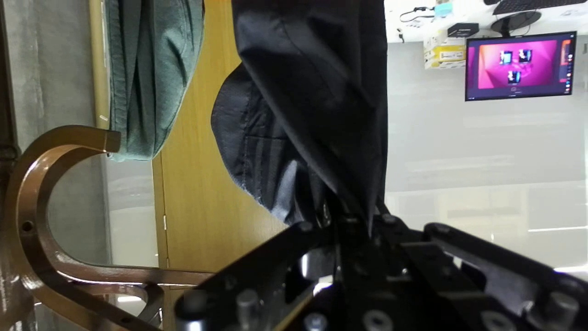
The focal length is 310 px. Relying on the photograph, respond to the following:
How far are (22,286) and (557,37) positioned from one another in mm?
2541

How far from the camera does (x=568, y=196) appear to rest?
228.2 centimetres

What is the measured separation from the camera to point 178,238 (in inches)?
84.72

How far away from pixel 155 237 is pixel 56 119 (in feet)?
3.10

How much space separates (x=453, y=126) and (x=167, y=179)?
6.694ft

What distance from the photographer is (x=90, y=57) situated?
206.8 cm

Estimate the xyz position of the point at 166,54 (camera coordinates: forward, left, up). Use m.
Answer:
(0.368, 0.143, 0.129)

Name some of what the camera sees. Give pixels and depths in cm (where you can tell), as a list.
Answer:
- green coat [151, 77]: 38.7 cm
- rack hook [69, 138]: 26.1 cm
- black jersey [321, 91]

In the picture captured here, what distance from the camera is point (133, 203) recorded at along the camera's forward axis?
219.3 centimetres

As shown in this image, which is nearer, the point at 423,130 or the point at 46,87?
the point at 46,87

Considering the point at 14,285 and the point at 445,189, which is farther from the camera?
the point at 445,189

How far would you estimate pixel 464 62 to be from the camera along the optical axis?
2.07m

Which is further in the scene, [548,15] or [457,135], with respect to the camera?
[457,135]

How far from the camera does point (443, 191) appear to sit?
7.429 feet

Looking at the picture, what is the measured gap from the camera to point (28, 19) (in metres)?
1.66

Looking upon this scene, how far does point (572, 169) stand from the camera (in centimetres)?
227.5

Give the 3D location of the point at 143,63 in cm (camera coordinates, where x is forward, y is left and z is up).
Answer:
(37.9, 17.6, 12.3)

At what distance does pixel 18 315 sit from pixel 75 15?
2250 mm
